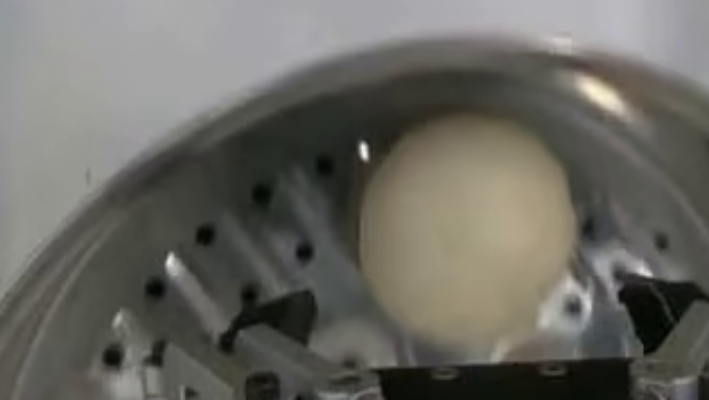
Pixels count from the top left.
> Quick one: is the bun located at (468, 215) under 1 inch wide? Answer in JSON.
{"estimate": false}
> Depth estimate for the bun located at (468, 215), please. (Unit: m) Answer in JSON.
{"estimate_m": 0.225}
